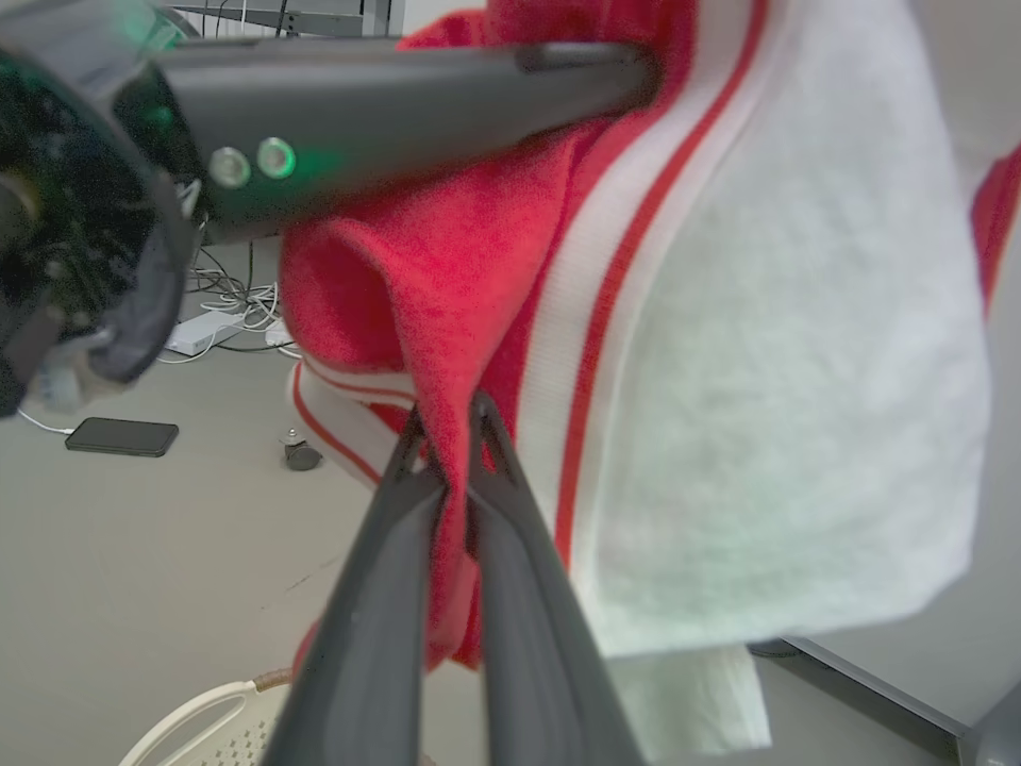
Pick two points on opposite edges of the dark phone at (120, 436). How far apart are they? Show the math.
Real size ≈ 17.5 cm
Opposite edges: (73, 432), (173, 441)
Apparent size = √((173 − 73)² + (441 − 432)²) = 100 px
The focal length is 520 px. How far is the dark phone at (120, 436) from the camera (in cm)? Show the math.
Depth = focal length × real size / apparent size = 520 × 17.5 / 100 = 91.0 cm
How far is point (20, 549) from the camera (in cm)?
67.7
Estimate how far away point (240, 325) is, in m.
1.32
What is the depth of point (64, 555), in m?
0.68
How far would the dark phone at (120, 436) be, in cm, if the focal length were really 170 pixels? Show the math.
Depth = focal length × real size / apparent size = 170 × 17.5 / 100 = 29.8 cm
